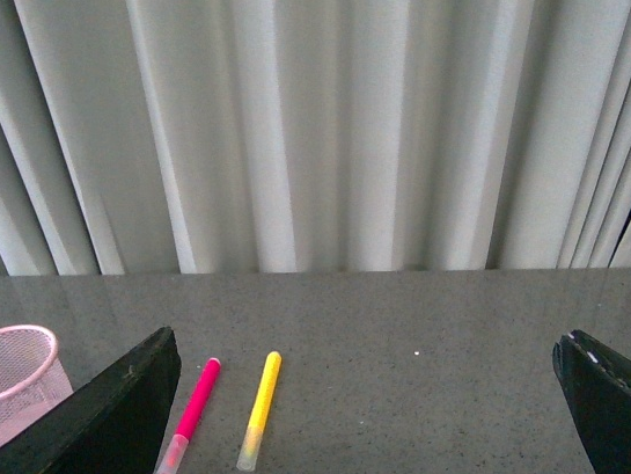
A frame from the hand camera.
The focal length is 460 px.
**what is distance of point (522,62) to the camera
Give it in millimetres. A rough figure will do.**
About 513 millimeters.

**Point (500,23) further away than point (582,342)? True or false?**
True

**Is point (621,43) nearer to the camera than point (145,453), or the other way round?**
I'd say point (145,453).

**What's the range from the camera to point (213,138)? Give it in millimetres. A rough figure will do.**
It's 620 millimeters away.

**Give me the depth of point (514,349). Give it in millimetres. A rough figure will do.**
Roughly 506 millimeters from the viewpoint.

**Find the real distance, not the image one, between point (621,43) and point (514,349). Give it in millimetres. A rough figure will do.**
About 347 millimeters, straight-line.

